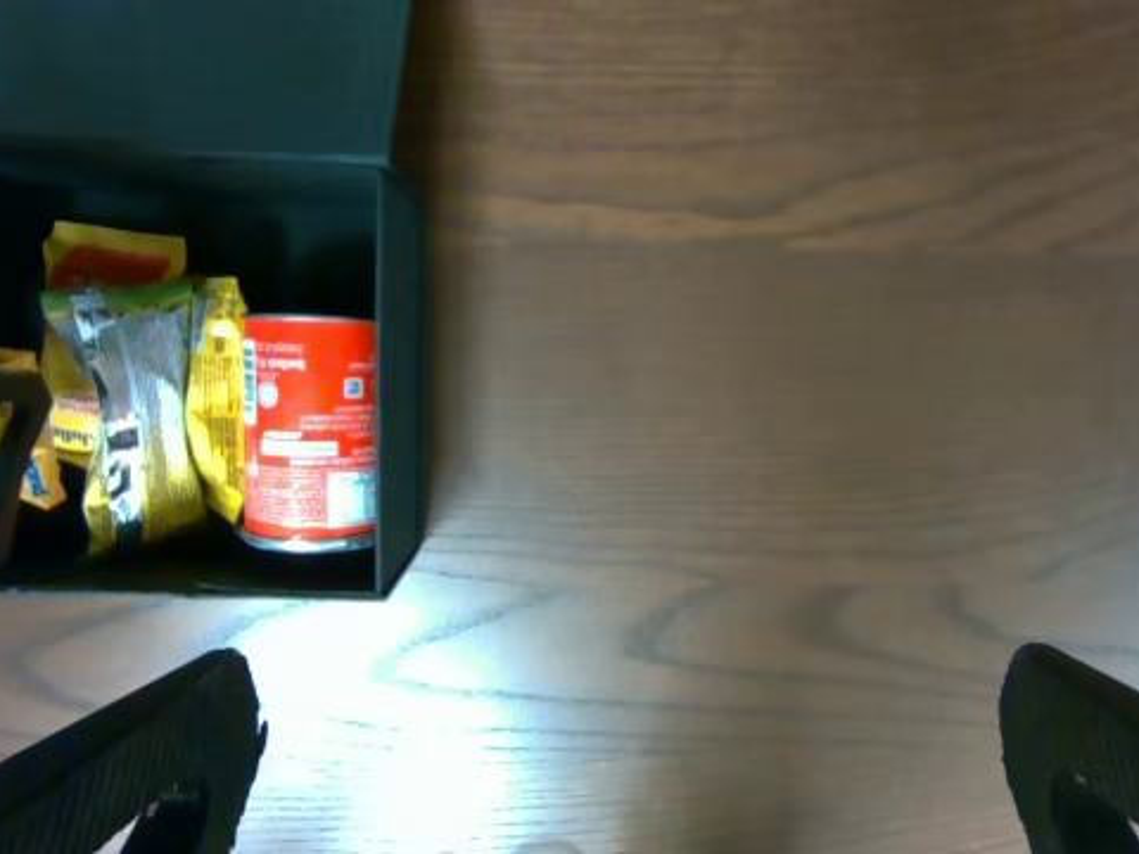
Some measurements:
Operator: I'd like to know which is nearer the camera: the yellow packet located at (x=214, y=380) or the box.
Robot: the box
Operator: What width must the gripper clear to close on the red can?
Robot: about 52 millimetres
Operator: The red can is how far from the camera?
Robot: about 327 millimetres
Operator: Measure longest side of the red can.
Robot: about 100 millimetres
